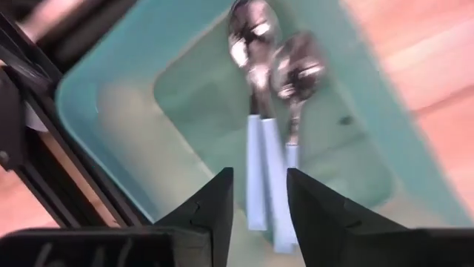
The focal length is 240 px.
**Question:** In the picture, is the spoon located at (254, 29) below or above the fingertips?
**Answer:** Above

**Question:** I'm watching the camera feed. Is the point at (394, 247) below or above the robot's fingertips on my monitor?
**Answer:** Below

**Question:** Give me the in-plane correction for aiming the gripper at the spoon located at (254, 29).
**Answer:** 0.2 centimetres left, 6.6 centimetres up

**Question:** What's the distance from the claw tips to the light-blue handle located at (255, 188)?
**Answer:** About 6.1 centimetres

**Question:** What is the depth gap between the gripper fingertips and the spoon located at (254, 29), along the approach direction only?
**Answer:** About 5.4 centimetres

